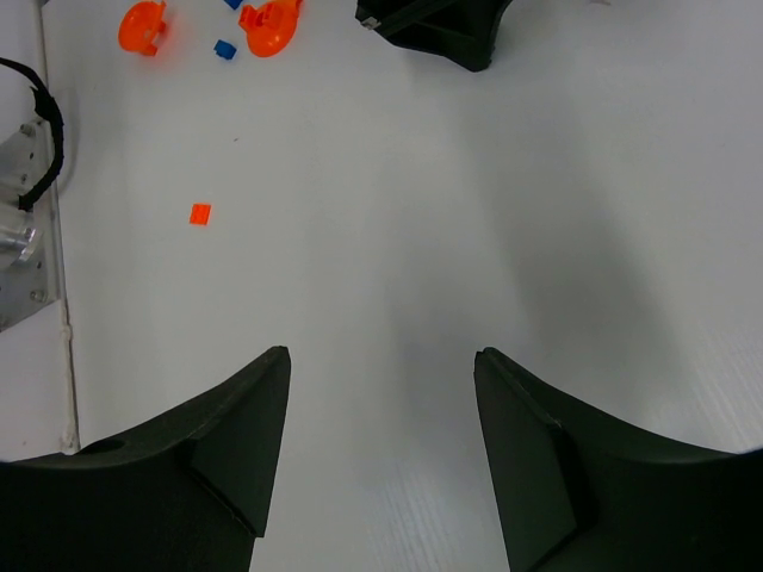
- how far do I still have to push forward to be even with the tiny blue lego at (227, 50)
- 30.9 centimeters.
- hmm, the tiny blue lego at (227, 50)... left of my hand or right?
- Left.
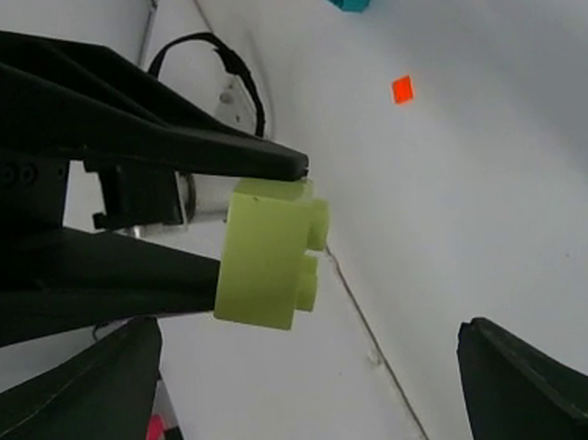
- how far do I still have to push forward to be even with the lime plastic brick at (268, 279)
- 0.7 centimeters.
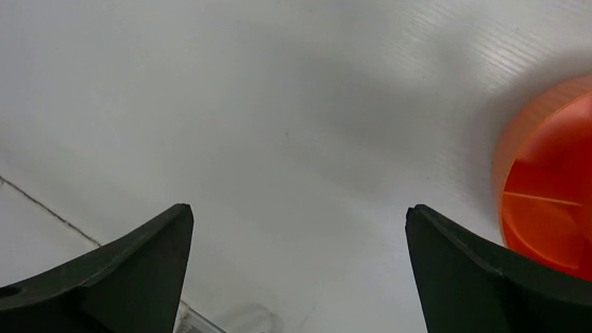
- how far do I still have to push forward to be even with the round orange cup
- 10.9 centimeters.
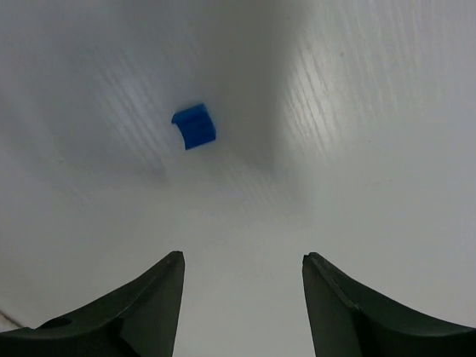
- how far do I still have to push forward to be even with the tiny blue plastic brick
- 5.2 centimeters.
